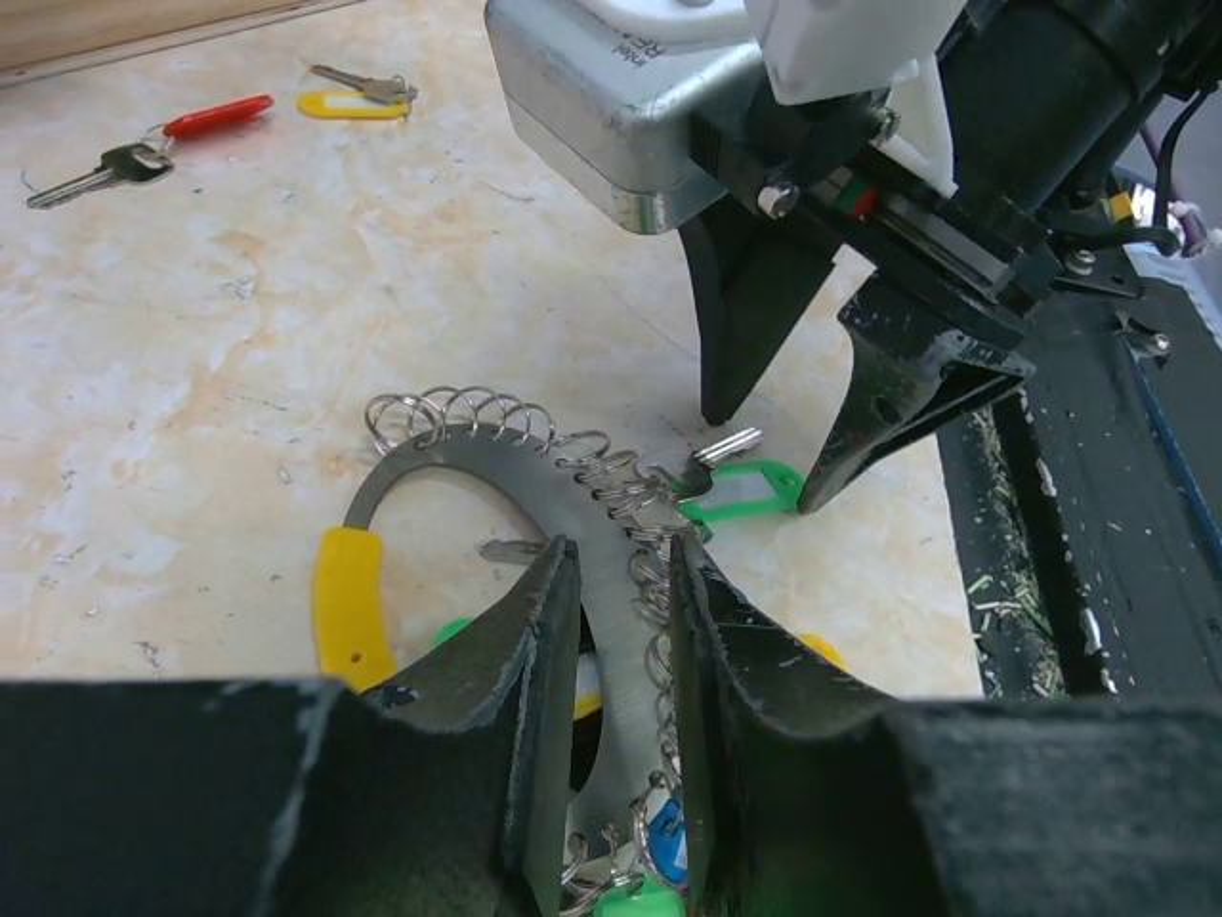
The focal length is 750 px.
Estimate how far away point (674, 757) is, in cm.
18.8
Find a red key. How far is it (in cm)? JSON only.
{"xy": [235, 113], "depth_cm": 31.9}
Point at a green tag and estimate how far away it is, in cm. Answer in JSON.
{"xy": [749, 488], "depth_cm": 25.3}
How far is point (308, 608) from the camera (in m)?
0.201
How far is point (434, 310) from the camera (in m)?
0.279
